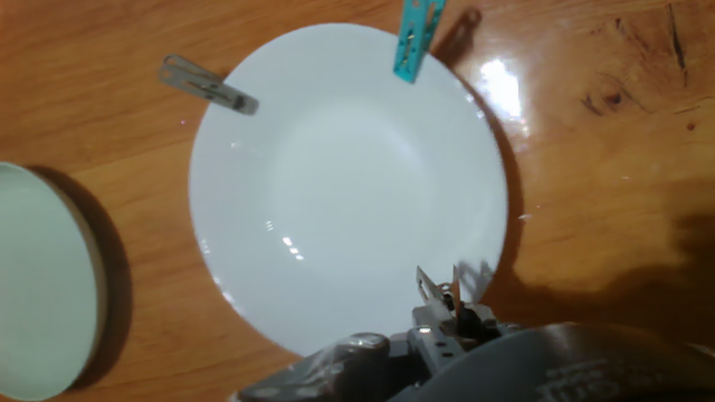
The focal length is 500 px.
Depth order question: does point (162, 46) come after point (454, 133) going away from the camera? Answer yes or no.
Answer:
Yes.
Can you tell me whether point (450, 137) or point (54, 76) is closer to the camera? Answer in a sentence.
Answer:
Point (450, 137) sits closer.
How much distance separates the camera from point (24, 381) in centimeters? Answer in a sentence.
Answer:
The depth is 43.8 cm.
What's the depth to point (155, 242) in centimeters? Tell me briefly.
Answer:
39.7 cm or so.
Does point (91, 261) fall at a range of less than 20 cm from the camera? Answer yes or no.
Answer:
No.
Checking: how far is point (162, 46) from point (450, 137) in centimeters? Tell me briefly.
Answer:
Just about 23.2 cm.
